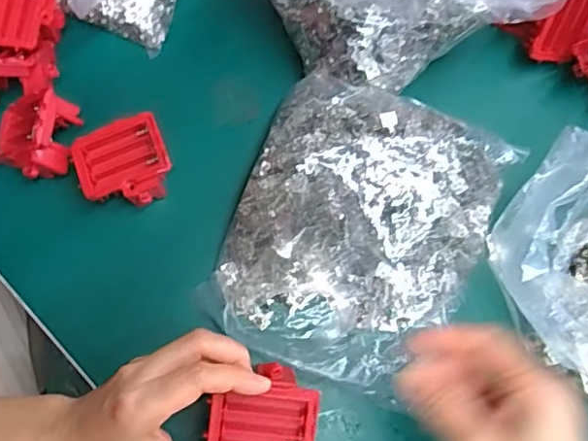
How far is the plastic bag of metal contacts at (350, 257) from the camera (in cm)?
40.7
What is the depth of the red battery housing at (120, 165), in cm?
42.5
